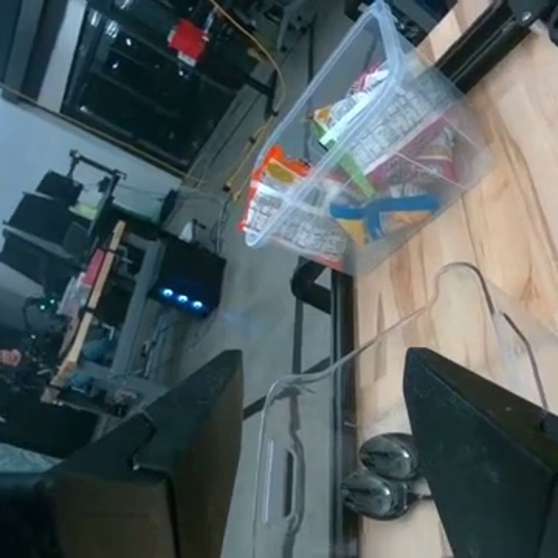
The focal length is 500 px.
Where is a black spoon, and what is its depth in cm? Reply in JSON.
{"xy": [380, 498], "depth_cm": 41.2}
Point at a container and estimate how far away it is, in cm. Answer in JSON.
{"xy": [372, 157], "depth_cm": 49.0}
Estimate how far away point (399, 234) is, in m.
0.562
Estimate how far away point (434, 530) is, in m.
0.383
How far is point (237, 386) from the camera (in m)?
0.092
